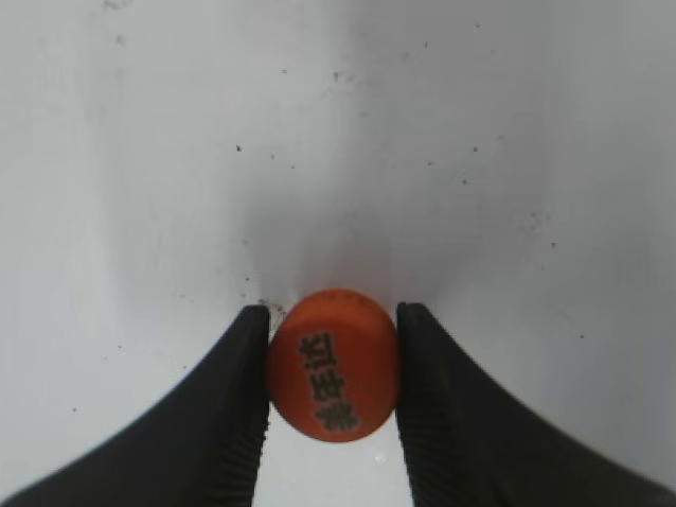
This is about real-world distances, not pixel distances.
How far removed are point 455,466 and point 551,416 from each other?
64 millimetres

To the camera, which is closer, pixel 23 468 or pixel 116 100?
pixel 116 100

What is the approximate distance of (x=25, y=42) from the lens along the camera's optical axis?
0.388 ft

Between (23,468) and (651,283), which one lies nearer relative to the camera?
(651,283)

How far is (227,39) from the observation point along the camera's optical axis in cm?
11.2

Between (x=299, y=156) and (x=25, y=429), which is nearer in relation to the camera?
(x=299, y=156)

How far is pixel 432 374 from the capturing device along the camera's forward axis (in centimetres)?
8.8

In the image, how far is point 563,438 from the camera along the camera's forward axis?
71 millimetres

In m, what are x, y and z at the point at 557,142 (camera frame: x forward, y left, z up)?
(0.109, -0.046, 0.023)

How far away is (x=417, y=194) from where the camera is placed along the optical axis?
0.115 metres

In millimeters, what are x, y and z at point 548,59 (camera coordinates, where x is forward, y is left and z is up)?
(105, -43, 39)

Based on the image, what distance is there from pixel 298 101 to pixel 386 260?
0.134ft

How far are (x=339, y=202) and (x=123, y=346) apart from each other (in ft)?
0.220

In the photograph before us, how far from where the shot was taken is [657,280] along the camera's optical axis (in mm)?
113

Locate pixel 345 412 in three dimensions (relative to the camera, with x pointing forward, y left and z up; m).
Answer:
(0.103, -0.002, -0.031)

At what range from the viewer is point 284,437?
0.440 ft

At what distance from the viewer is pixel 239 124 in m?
0.116

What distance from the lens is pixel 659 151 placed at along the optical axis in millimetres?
107

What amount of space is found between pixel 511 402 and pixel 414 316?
32mm

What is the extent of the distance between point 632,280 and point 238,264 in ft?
0.290

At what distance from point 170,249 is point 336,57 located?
0.059 m
